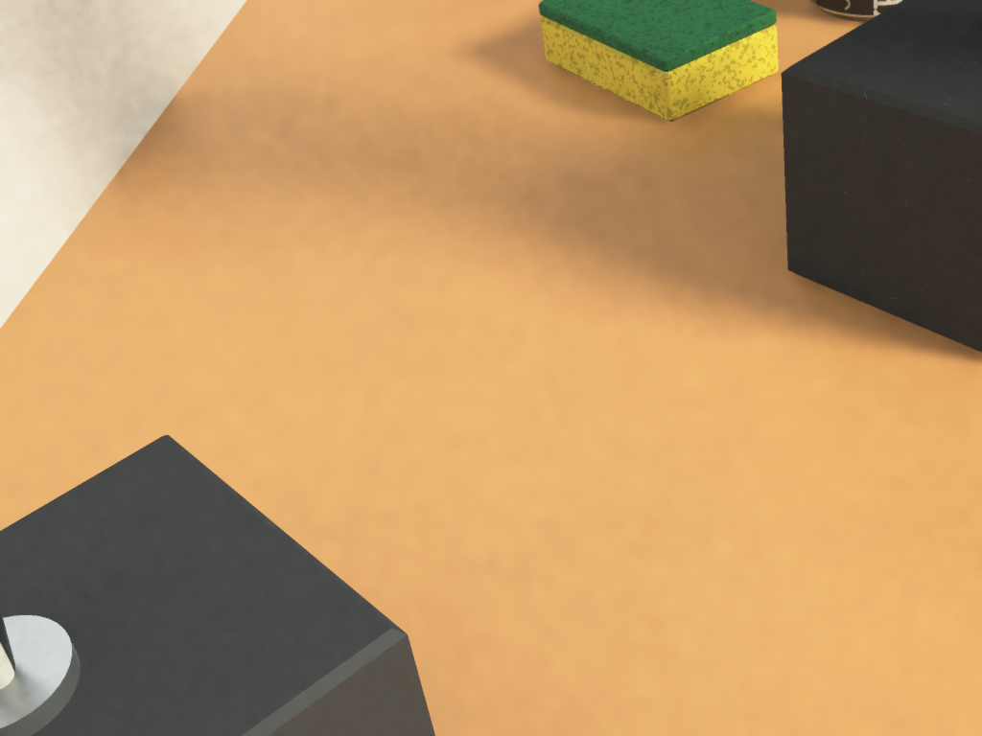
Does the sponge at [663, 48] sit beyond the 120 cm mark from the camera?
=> Nope
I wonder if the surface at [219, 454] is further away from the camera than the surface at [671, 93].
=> Nope
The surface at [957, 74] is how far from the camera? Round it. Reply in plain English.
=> Somewhere near 40 cm.
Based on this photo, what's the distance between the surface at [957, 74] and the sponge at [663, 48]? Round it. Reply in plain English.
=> Around 17 cm.
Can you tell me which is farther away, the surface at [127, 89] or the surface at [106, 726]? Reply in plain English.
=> The surface at [127, 89] is further.
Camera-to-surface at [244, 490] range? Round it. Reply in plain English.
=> I'd say 42 cm.
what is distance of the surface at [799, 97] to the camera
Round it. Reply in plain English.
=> Roughly 43 cm.
